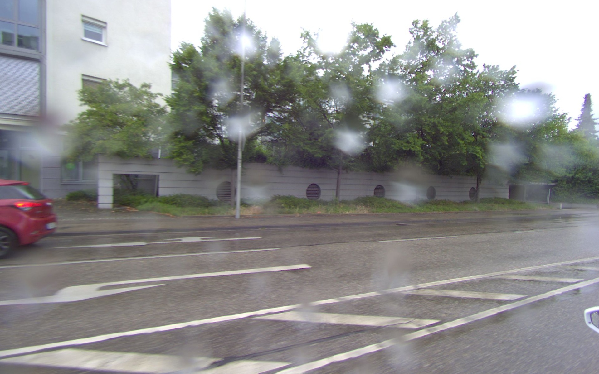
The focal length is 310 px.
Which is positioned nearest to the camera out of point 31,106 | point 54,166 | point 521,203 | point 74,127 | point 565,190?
point 74,127

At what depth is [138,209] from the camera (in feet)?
40.0

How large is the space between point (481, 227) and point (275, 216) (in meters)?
7.84

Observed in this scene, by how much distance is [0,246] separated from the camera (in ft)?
18.5

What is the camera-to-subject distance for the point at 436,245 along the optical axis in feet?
26.2

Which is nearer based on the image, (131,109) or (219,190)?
(131,109)

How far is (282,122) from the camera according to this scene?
14.2 meters

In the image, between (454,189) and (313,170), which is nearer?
(313,170)

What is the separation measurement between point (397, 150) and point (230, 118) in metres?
8.88

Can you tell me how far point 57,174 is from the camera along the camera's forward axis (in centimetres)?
1435

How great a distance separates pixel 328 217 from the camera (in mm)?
12470

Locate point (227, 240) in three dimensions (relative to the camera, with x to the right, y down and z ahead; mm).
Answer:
(-3623, 2419, 15085)

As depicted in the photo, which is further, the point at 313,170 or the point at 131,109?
the point at 313,170

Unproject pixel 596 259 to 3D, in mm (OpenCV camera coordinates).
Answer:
(6442, 1485, 6729)

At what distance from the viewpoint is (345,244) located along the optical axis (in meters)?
7.76

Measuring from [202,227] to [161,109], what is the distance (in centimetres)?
667

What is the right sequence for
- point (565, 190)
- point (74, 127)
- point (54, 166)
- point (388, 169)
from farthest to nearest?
point (565, 190), point (388, 169), point (54, 166), point (74, 127)

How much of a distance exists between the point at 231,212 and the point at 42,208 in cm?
642

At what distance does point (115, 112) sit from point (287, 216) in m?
9.37

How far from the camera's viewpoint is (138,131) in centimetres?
1248

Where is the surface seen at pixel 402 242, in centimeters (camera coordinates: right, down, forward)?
(268, 136, 818)

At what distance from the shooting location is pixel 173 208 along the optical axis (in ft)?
39.0

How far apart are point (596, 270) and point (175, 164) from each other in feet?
41.0
